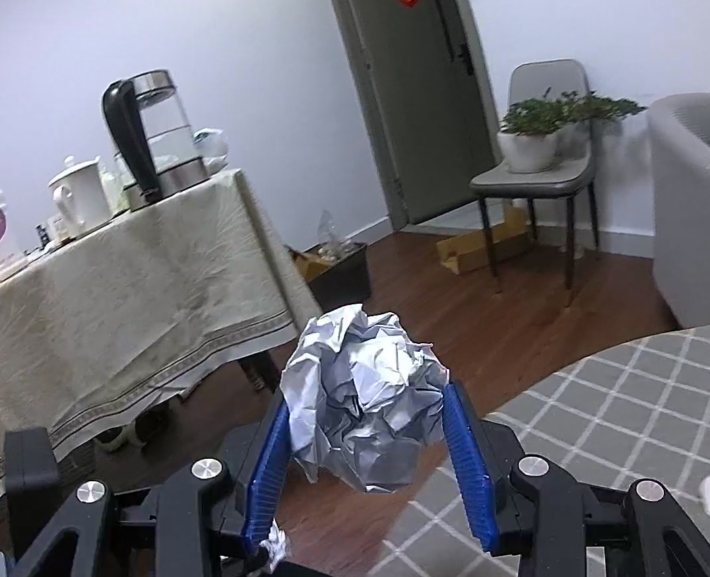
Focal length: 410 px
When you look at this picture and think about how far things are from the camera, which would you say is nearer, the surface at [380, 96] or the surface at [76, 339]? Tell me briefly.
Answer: Closer: the surface at [76, 339]
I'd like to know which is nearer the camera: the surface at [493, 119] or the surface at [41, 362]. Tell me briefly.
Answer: The surface at [41, 362], it seems.
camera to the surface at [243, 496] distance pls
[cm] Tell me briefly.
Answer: Roughly 7.4 cm.
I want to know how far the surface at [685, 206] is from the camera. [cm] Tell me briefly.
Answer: 71.4 cm or so.
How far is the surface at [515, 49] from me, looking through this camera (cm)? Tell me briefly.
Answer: That's 139.8 cm.
